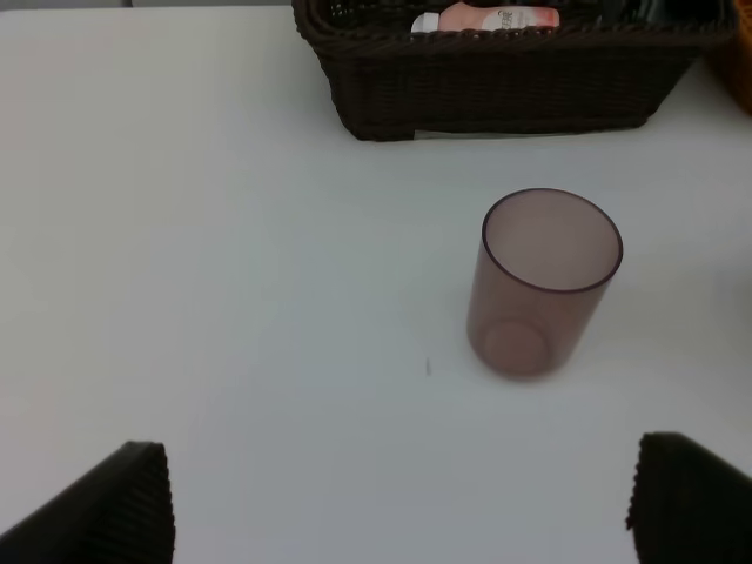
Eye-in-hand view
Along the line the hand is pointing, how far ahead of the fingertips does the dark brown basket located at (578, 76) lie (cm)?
40.4
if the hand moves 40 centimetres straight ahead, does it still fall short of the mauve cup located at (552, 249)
No
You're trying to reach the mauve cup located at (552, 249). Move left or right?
right
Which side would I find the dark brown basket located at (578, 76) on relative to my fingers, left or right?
right
